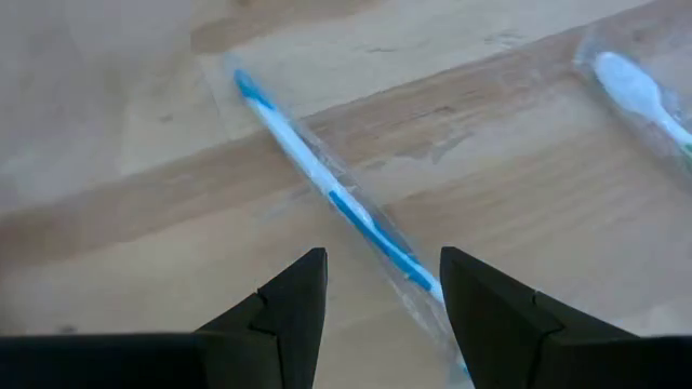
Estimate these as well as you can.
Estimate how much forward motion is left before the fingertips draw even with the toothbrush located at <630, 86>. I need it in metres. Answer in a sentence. Ignoring sideways offset, the toothbrush located at <630, 86> is ahead of the fingertips along the gripper's pointing direction by 0.064 metres.
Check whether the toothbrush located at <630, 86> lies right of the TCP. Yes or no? yes
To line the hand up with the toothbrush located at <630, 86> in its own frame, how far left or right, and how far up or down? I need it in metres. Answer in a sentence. To line the gripper up with the toothbrush located at <630, 86> in its own frame, it should move 0.114 metres right and 0.049 metres up.
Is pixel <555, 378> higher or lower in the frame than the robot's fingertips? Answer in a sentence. In the frame, pixel <555, 378> appears lower than the robot's fingertips.
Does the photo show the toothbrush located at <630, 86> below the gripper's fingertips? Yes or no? No.
